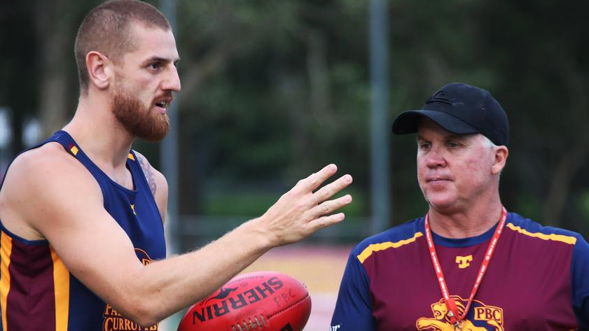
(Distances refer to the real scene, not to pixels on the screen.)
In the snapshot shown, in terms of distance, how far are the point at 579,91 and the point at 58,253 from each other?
5703 centimetres

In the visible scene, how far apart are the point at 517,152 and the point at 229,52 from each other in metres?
13.4

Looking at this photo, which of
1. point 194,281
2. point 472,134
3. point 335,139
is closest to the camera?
point 194,281

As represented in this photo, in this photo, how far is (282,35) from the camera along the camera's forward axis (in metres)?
55.3

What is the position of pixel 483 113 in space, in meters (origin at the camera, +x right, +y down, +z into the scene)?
(0.80, -0.22, 8.56)

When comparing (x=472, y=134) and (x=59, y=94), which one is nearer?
(x=472, y=134)

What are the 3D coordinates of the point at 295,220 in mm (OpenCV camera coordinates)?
(3, 199, 7323)

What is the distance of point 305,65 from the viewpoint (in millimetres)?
64833

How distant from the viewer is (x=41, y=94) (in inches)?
1965

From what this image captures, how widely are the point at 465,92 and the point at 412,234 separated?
2.12ft

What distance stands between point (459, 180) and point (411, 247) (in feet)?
1.16

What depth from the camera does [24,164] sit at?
7617 mm

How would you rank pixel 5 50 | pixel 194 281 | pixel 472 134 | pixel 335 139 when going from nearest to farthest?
1. pixel 194 281
2. pixel 472 134
3. pixel 5 50
4. pixel 335 139

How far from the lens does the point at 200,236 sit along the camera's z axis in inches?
2042

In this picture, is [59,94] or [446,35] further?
[446,35]

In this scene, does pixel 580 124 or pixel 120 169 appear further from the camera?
pixel 580 124

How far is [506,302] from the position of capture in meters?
8.10

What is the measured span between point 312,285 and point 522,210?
35457 mm

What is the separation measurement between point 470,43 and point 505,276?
54716 mm

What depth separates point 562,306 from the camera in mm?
8118

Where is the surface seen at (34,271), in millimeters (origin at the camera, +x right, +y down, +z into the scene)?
(-975, 397, 7646)

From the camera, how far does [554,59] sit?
211 ft

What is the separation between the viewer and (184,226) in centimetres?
5310
